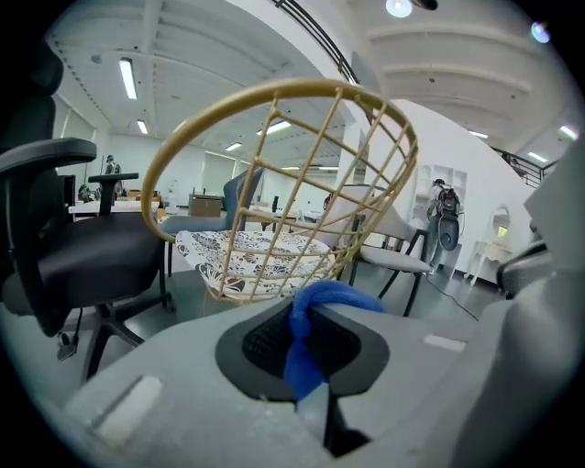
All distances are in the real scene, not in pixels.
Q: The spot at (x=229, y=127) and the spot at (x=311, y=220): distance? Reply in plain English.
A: The estimated distance from the spot at (x=311, y=220) to the spot at (x=229, y=127) is 3.864 m.
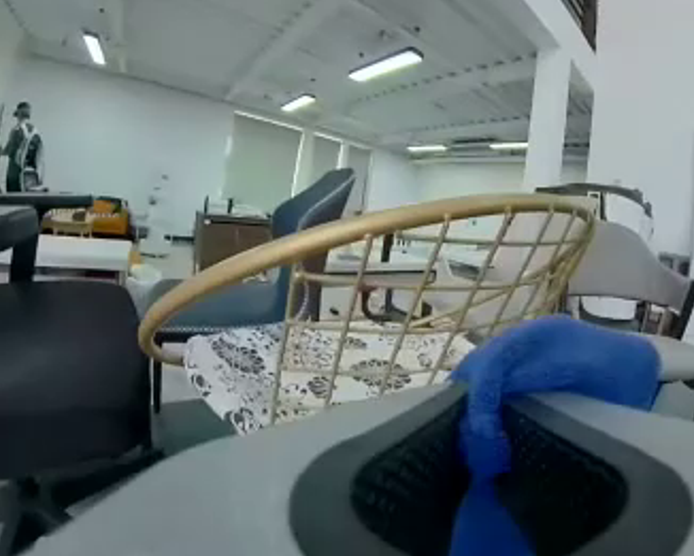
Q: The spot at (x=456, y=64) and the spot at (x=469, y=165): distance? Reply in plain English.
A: The estimated distance from the spot at (x=469, y=165) to the spot at (x=456, y=64) is 2.545 m.
